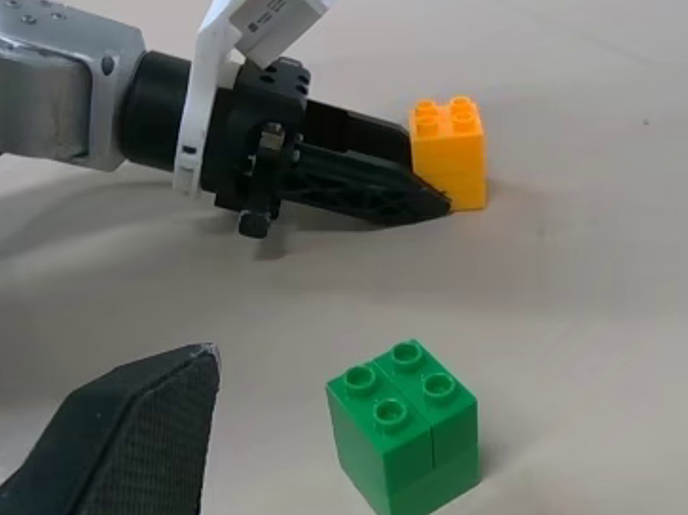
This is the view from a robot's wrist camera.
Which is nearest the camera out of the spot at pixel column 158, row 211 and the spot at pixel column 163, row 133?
The spot at pixel column 163, row 133
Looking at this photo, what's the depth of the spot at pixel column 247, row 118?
About 11.5 inches
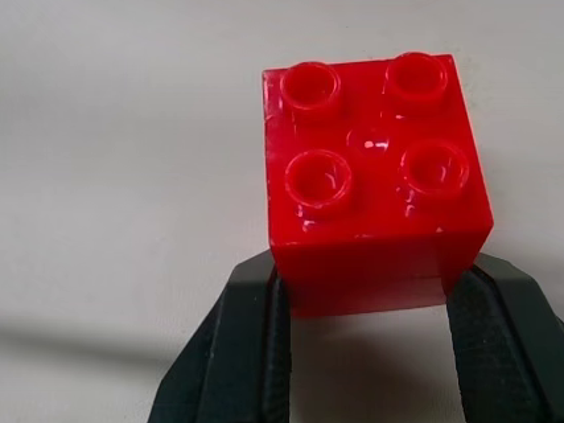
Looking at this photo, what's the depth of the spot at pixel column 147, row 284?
About 4.2 inches
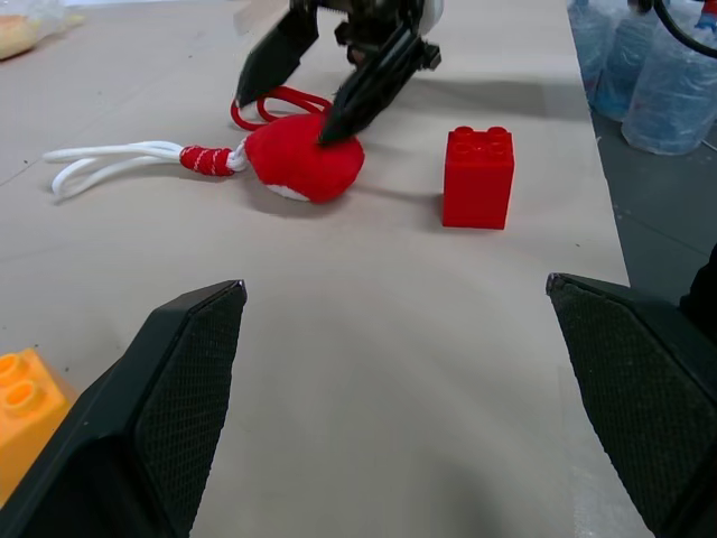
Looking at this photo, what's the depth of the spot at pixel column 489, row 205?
About 8.7 inches
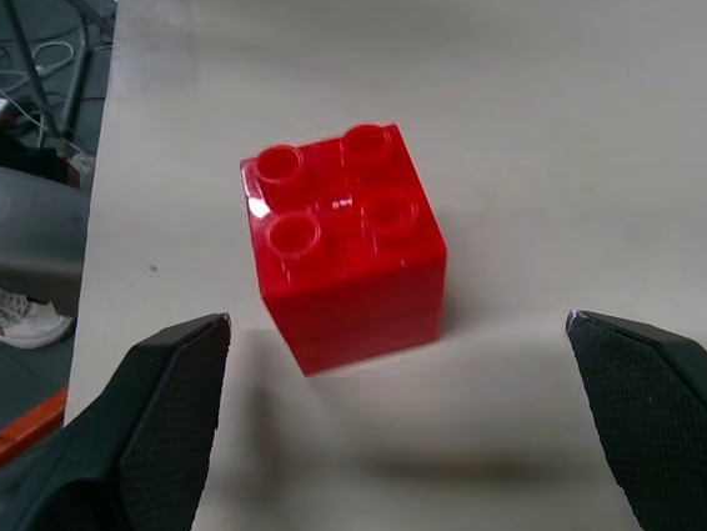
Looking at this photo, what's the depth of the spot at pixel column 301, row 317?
About 3.4 inches
